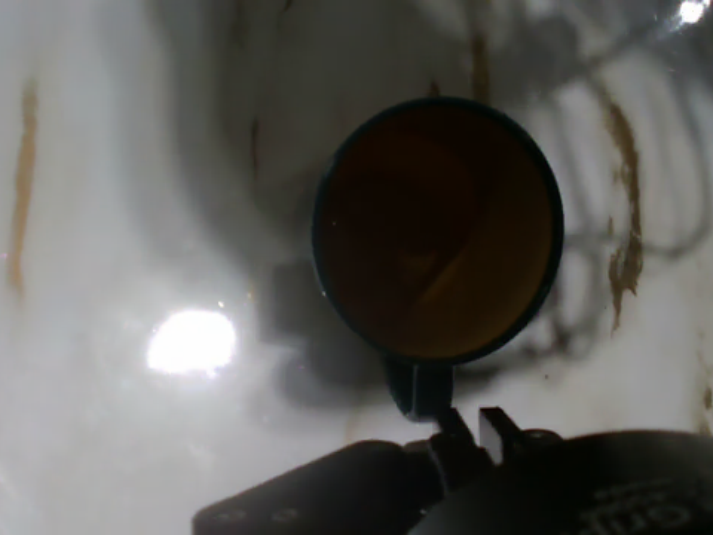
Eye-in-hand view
viewer distance to point (394, 55) (mm) ... 306
point (392, 416) camera distance (mm) ... 313
depth to point (137, 403) (mm) ... 293
point (159, 159) distance to camera (mm) ... 290
lens-to-point (199, 211) distance (mm) ... 294
